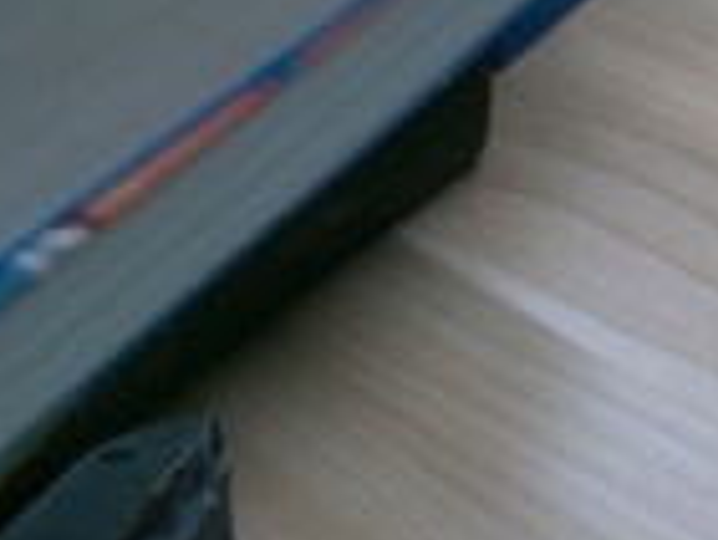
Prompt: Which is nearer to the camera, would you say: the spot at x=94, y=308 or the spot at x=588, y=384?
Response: the spot at x=94, y=308

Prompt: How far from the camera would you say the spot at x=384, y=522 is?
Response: 18.1cm

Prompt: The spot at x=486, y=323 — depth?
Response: 20.4cm

